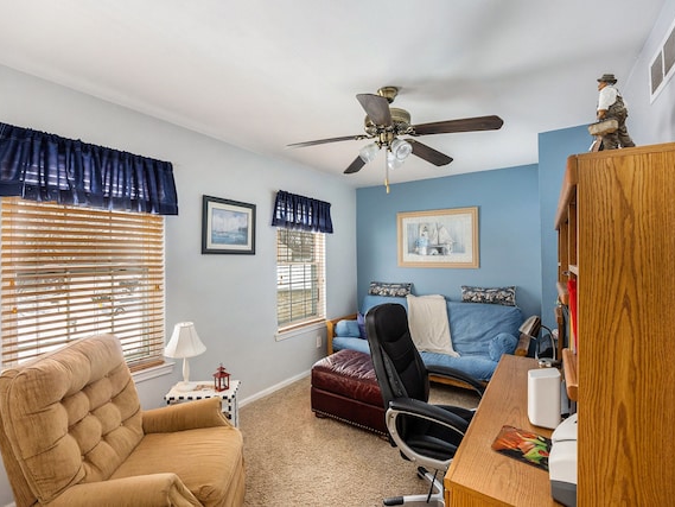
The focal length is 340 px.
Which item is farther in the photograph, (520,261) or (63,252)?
(520,261)

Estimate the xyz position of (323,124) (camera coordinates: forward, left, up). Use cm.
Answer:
(269, 12, 103)

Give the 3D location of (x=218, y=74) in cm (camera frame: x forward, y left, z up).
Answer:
(195, 69, 104)

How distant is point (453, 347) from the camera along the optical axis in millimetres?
3836

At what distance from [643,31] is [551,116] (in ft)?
3.24

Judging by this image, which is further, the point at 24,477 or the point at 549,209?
the point at 549,209

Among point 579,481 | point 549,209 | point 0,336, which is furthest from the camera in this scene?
point 549,209

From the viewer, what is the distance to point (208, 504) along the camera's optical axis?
55.7 inches

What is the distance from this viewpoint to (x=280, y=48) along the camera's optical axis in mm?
1705

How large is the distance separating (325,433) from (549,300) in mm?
2132

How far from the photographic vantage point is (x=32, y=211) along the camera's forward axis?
6.22ft

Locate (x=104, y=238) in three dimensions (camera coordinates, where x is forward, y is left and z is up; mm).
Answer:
(2235, 1568, 103)

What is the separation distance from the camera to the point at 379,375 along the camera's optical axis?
1.76 m

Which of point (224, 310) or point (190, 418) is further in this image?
point (224, 310)

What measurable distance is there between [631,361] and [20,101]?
287 centimetres

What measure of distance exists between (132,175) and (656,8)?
9.64 ft

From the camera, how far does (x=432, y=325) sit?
13.2ft

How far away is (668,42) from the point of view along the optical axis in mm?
1372

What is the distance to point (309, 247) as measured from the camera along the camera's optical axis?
421 centimetres

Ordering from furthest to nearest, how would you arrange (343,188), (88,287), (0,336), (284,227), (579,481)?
(343,188) > (284,227) > (88,287) > (0,336) > (579,481)

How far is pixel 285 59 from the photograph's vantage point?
1812mm

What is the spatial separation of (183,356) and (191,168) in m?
1.50

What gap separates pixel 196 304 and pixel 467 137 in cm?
274
